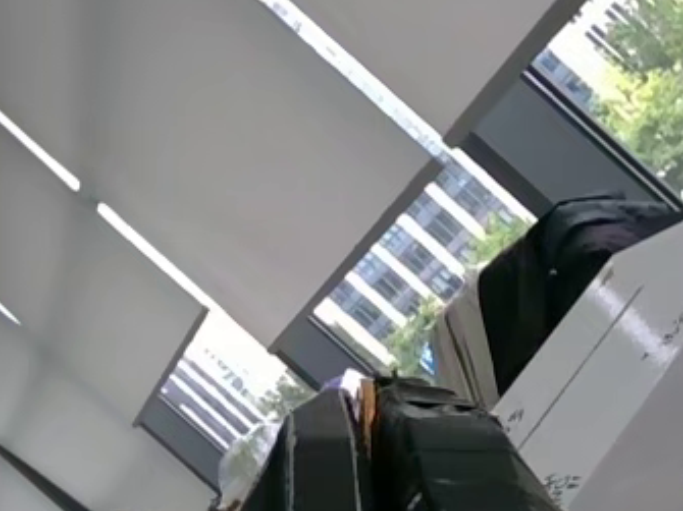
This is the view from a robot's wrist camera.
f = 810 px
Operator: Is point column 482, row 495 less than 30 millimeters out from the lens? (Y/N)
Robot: N
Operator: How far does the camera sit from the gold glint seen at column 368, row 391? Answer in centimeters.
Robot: 9.1
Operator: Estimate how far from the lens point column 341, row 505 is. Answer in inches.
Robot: 2.7
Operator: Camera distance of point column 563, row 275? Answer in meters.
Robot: 1.015
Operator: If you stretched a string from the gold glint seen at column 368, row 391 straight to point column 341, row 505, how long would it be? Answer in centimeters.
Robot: 2.4
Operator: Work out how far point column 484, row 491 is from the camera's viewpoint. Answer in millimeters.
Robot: 67
